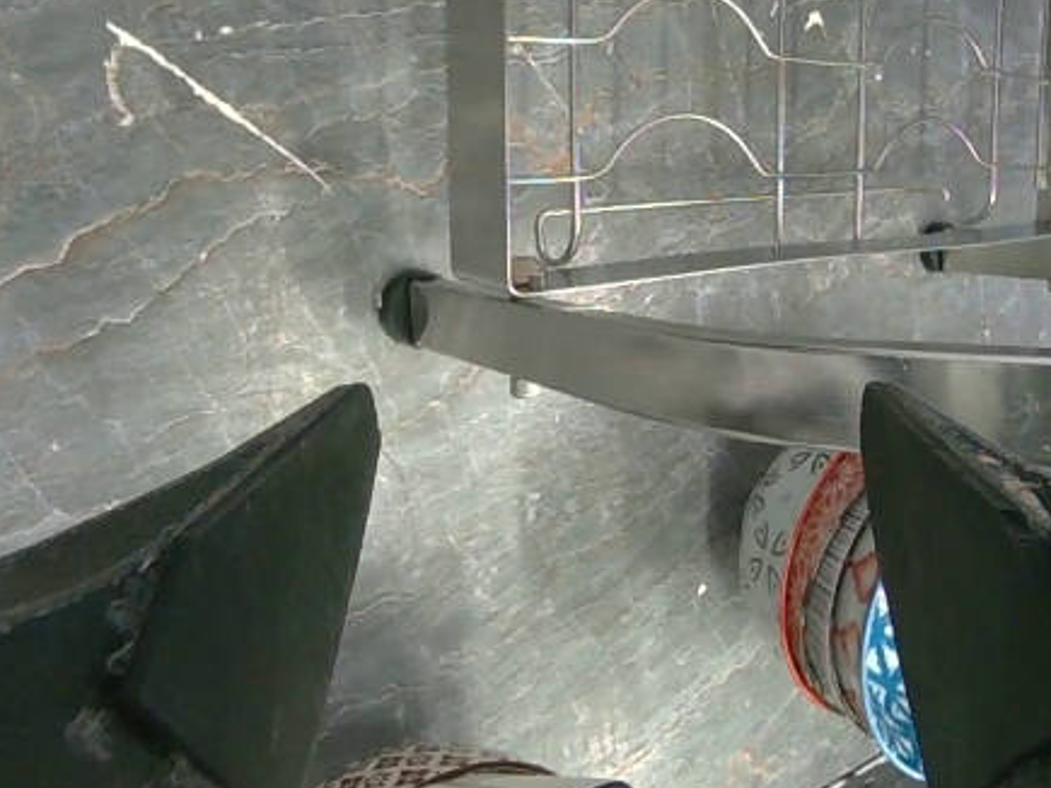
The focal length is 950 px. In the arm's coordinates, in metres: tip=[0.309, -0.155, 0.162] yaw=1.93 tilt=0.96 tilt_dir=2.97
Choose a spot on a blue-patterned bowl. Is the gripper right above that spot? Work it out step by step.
Blue-patterned bowl: at (873, 690)
Where the gripper would land: (306, 304)
Offset right in the image ≈ 0.144 m
Offset up in the image ≈ -0.126 m
Image right, in the arm's axes = (cos(yaw), sin(yaw)) = (cos(1.93), sin(1.93)) = (-0.352, 0.936)
Image up, in the arm's axes = (-sin(yaw), cos(yaw)) = (-0.936, -0.352)
Move = offset right × image right + offset up × image up = 0.144 × (-0.352, 0.936) + (-0.126) × (-0.936, -0.352) = (0.067, 0.179) m
Target = tip + move = (0.309, -0.155) + (0.067, 0.179) = (0.376, 0.024) m
Distance to move = √(0.067² + 0.179²) = 0.191 m
Lined up (within 0.02 m)? 0.191 ≥ 0.02, so no
